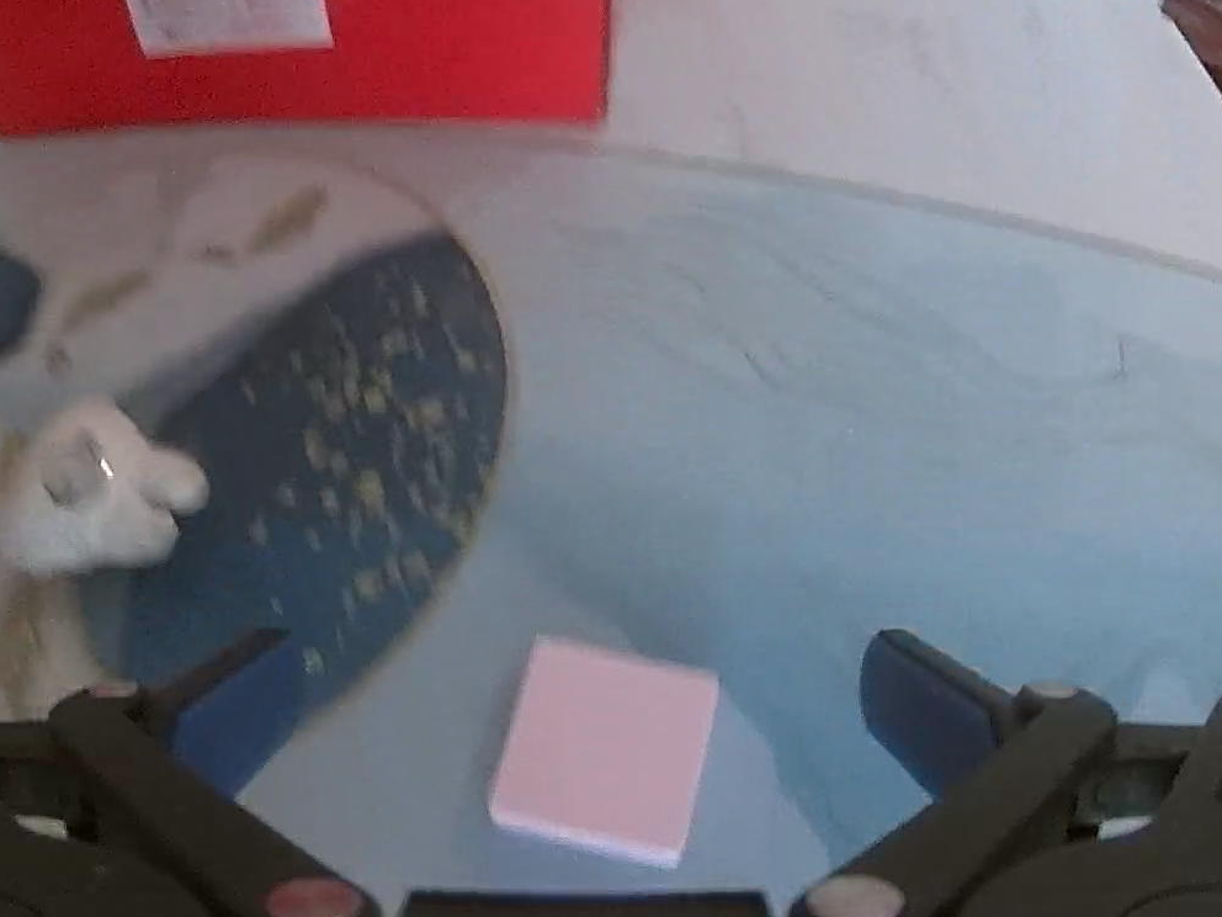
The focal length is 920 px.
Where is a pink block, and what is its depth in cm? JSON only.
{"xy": [611, 731], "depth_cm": 18.9}
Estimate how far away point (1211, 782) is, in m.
0.065
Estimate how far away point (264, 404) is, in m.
0.257
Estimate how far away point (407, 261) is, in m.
0.291
